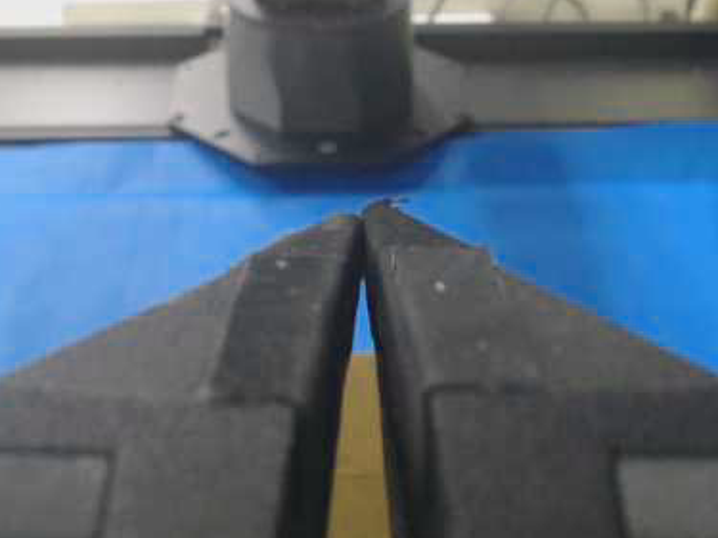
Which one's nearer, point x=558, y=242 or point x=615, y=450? point x=615, y=450
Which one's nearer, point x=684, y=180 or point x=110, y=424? point x=110, y=424
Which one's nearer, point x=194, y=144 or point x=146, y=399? point x=146, y=399
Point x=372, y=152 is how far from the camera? 640 millimetres
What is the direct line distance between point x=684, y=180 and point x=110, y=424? 568 millimetres
